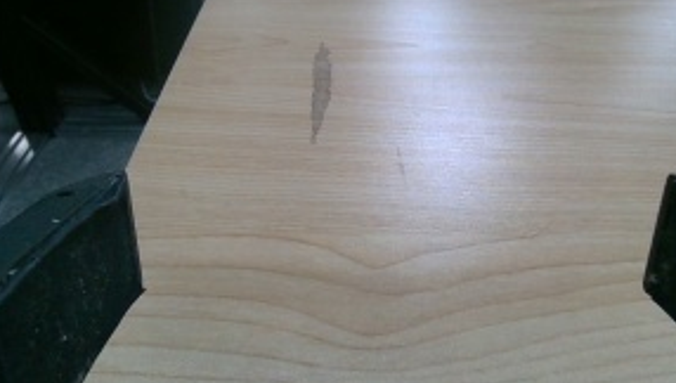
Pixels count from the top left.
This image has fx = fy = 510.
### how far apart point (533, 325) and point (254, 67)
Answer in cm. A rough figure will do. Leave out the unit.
18

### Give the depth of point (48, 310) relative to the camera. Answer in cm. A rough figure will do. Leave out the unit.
6

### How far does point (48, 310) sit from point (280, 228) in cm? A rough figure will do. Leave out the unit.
11

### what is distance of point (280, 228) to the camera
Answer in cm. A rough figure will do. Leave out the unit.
18

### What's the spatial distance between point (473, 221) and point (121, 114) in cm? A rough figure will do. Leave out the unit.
147

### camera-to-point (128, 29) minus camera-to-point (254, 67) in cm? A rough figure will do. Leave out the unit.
100

